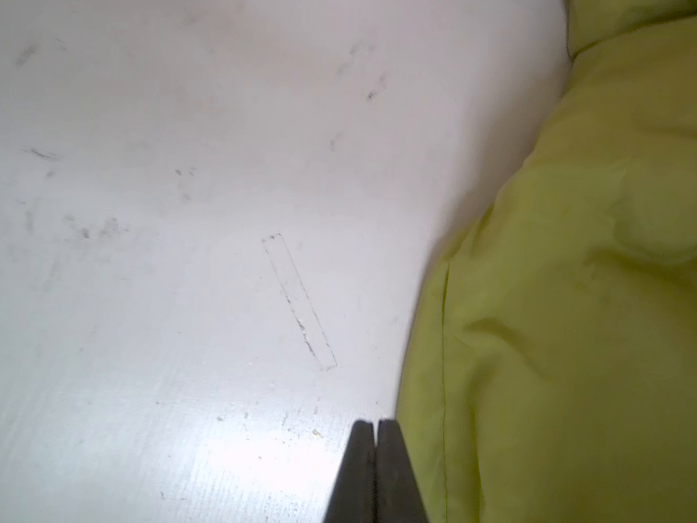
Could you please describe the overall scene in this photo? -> A pale, scuffed flat surface fills the left side of the view, with a bright glare near the bottom. A yellowish-green piece of fabric lies in soft folds along the right side. The dark tips of a gripper poke in from the bottom edge.
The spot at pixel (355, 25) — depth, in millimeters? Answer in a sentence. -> The range from the camera to the spot at pixel (355, 25) is 232 millimeters.
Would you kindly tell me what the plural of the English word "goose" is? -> Geese
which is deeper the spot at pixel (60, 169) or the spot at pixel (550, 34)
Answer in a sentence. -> Seen from the camera, of the spot at pixel (60, 169) and the spot at pixel (550, 34) the further one is the spot at pixel (550, 34).
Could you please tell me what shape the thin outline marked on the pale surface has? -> A long, narrow rectangle
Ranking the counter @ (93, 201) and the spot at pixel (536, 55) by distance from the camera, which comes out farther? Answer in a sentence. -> Between the counter @ (93, 201) and the spot at pixel (536, 55), the one lying at greater depth is the spot at pixel (536, 55).
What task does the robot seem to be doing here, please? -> Possibly handling or folding cloth
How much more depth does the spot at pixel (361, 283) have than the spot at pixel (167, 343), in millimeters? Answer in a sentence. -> Measured from the camera, the spot at pixel (361, 283) sits behind the spot at pixel (167, 343) by 32 millimeters.
